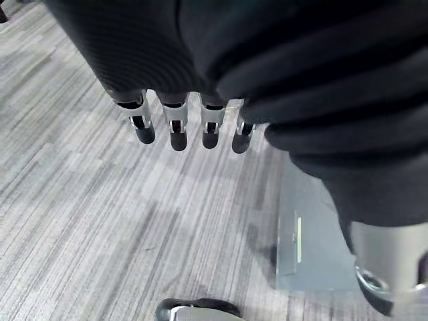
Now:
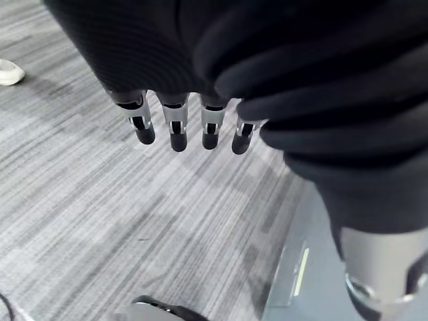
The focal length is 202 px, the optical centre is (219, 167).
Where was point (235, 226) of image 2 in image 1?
[231, 212]
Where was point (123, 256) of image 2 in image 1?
[136, 269]
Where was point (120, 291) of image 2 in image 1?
[142, 300]
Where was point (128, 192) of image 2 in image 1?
[122, 209]
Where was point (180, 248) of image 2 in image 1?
[187, 246]
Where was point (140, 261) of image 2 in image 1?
[153, 270]
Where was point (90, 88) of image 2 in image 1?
[48, 113]
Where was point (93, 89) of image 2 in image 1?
[52, 114]
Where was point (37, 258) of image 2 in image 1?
[55, 295]
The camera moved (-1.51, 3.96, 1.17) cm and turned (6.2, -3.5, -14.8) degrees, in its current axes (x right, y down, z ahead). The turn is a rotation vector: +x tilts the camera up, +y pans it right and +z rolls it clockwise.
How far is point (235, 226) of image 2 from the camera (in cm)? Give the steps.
Same point in image 1: (231, 212)
Lens distortion: small
With the camera's turn undone = (231, 212) rotated by (-6.2, 3.5, 14.8) degrees = (229, 239)
Parallax in y = 239 - 226 = 13 px
Pixels from centre = 239 - 167 = 72 px
Depth = (focal length * move down - pixels from centre * move ahead) / parallax = (202 * 3.96 - 72 * 1.17) / 13 = (799.92 - 84.24) / 13 = 715.68 / 13 = 55.1 cm
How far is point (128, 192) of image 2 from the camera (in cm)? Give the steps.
Same point in image 1: (122, 209)
Lens distortion: small
With the camera's turn undone = (122, 209) rotated by (-6.2, 3.5, 14.8) degrees = (125, 206)
Parallax in y = 206 - 192 = 14 px
Pixels from centre = 206 - 167 = 39 px
Depth = (focal length * move down - pixels from centre * move ahead) / parallax = (202 * 3.96 - 39 * 1.17) / 14 = (799.92 - 45.63) / 14 = 754.29 / 14 = 53.9 cm
